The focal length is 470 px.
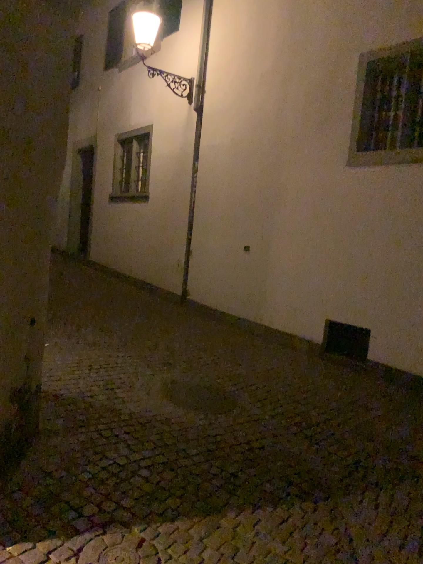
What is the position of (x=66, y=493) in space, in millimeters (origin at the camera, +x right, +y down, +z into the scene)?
(-820, 1235, 2662)

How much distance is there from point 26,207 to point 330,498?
261 cm

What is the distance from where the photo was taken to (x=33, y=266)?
2.92m

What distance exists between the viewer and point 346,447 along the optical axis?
144 inches

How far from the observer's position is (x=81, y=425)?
349cm

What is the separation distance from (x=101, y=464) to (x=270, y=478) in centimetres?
111

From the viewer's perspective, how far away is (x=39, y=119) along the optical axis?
2793 millimetres

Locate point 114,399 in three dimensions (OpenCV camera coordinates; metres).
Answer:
(-0.83, 1.06, 4.06)

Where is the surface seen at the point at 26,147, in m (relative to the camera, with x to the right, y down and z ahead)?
(-1.07, -0.75, 2.73)

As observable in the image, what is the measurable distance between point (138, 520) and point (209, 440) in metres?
1.07

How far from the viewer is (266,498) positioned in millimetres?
2887

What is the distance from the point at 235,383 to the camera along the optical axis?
4.82m

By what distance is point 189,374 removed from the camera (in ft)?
16.1

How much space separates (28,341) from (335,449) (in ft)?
7.85

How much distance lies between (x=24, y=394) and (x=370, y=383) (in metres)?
3.48

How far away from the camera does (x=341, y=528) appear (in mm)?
2684

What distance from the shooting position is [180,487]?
287cm
